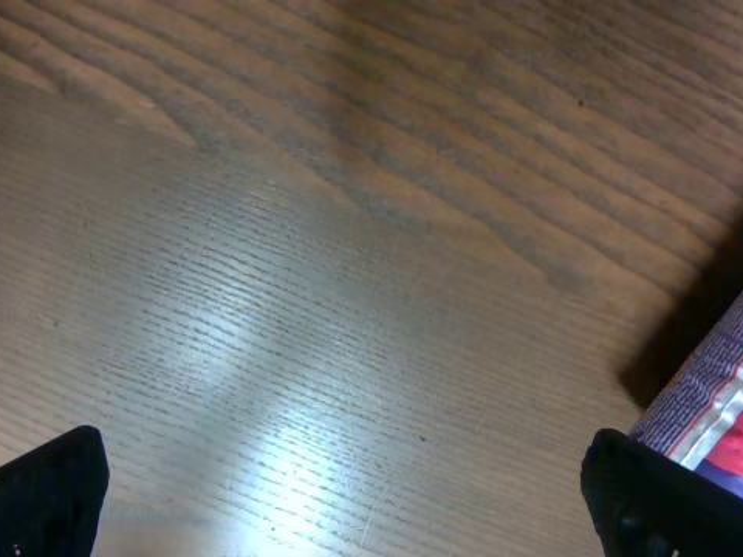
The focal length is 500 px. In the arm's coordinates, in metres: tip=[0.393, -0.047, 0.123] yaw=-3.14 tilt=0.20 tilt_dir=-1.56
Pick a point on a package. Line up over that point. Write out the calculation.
Package: pixel (737, 420)
Spot straight below the gripper: (339, 278)
Offset right in the picture: about 0.139 m
Offset up in the picture: about -0.033 m
Picture right, in the arm's axes = (cos(yaw), sin(yaw)) = (cos(-3.14), sin(-3.14)) = (-1.000, -0.002)
Picture up, in the arm's axes = (-sin(yaw), cos(yaw)) = (0.002, -1.000)
Move = offset right * picture right + offset up * picture up = 0.139 * (-1.000, -0.002) + (-0.033) * (0.002, -1.000) = (-0.139, 0.033) m
Goal = tip + move = (0.393, -0.047) + (-0.139, 0.033) = (0.254, -0.014) m
Length of the move = sqrt((-0.139)^2 + 0.033^2) = 0.143 m
Lined up to begin with (within 0.02 m)? 0.143 >= 0.02, so no
